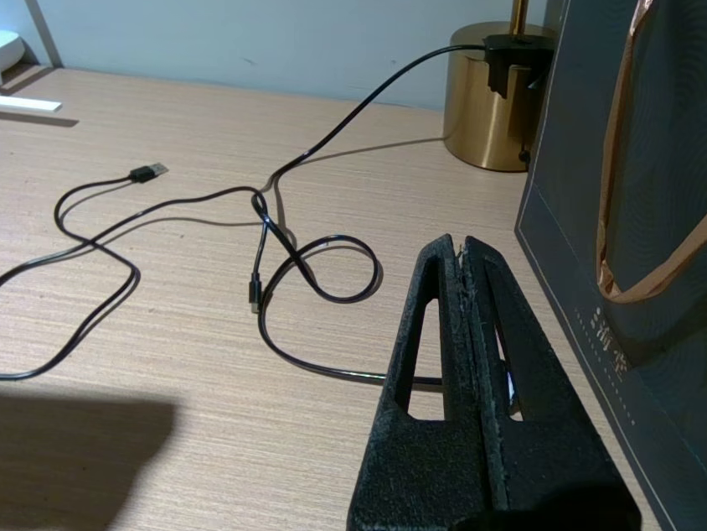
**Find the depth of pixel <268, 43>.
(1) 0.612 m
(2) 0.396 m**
1

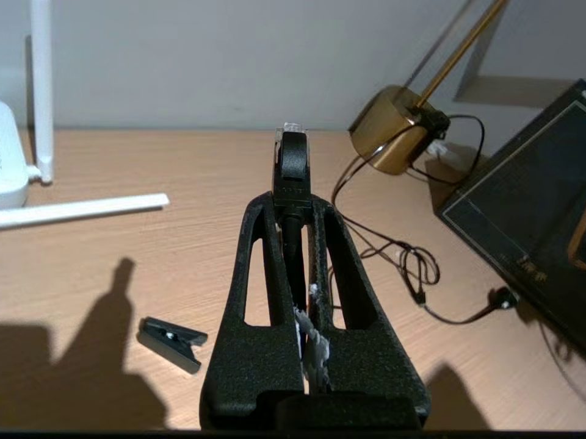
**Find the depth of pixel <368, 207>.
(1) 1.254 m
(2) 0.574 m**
2

